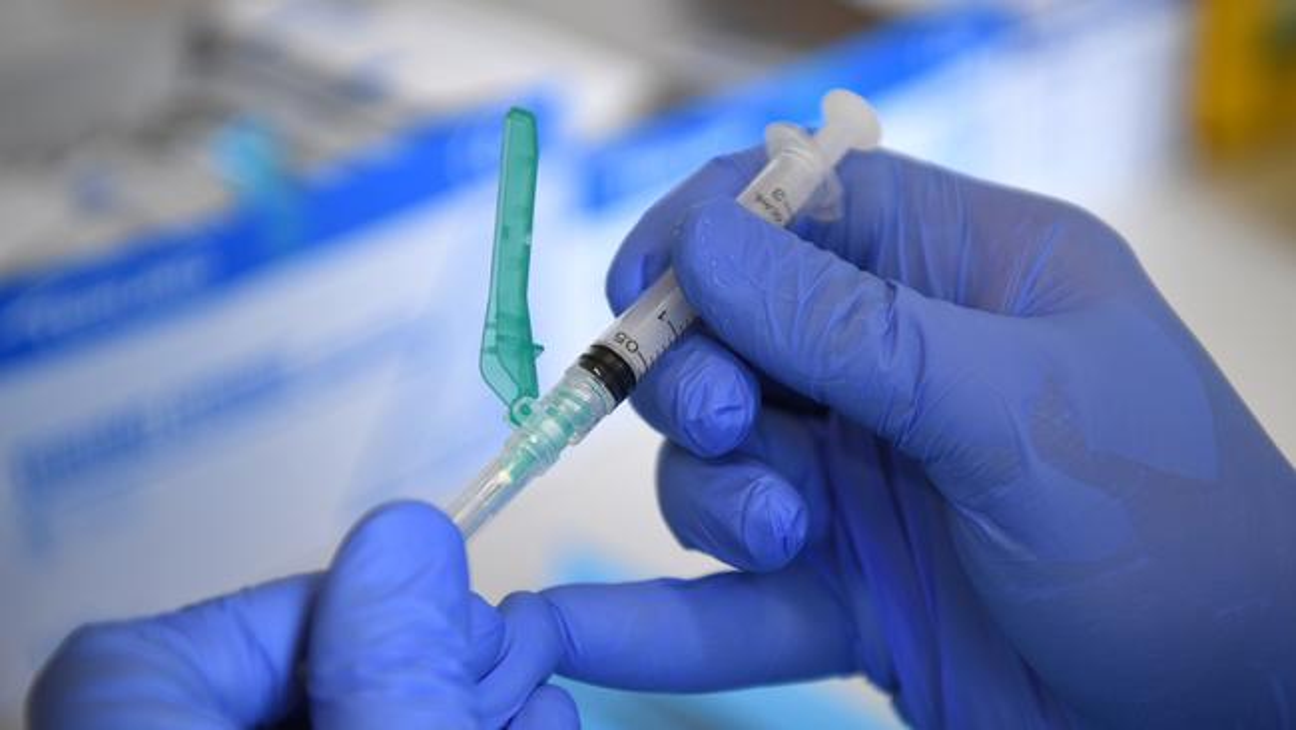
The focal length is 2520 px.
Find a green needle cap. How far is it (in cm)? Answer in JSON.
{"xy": [513, 272], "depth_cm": 42.8}
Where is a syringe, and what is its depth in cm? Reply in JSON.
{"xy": [662, 314], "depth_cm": 44.6}
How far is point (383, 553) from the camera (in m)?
0.396
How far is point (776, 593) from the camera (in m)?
0.471
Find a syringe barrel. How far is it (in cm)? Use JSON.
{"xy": [666, 292], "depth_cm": 44.8}
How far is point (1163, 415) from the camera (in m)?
0.435
